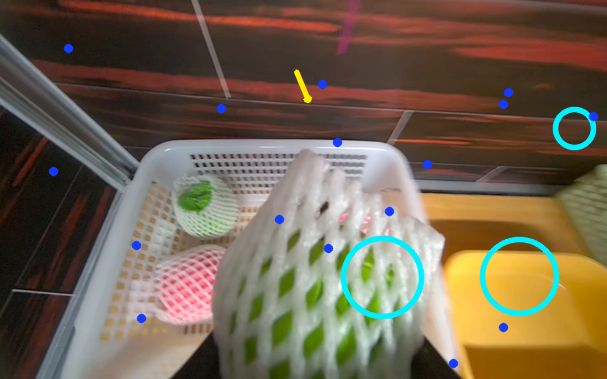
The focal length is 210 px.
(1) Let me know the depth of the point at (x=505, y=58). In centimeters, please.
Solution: 20.5
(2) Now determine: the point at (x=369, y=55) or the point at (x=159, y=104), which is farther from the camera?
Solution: point at (x=159, y=104)
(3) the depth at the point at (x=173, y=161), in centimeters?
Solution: 28.8
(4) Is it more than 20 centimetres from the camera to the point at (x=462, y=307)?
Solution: Yes.
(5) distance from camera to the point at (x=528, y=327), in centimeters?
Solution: 30.7
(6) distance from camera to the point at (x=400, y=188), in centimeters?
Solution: 27.9
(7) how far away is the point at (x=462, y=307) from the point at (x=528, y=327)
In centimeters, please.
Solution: 9.5
